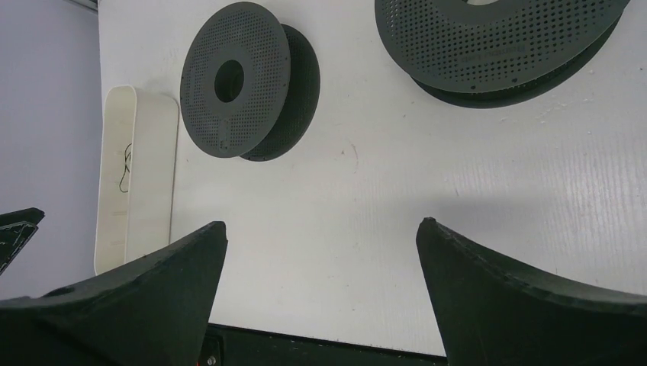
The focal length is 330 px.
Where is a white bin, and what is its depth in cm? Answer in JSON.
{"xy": [140, 113], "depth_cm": 52.1}
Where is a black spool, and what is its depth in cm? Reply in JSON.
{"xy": [250, 72], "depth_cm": 40.3}
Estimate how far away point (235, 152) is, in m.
0.414
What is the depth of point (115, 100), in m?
0.575
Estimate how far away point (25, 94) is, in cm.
68.3
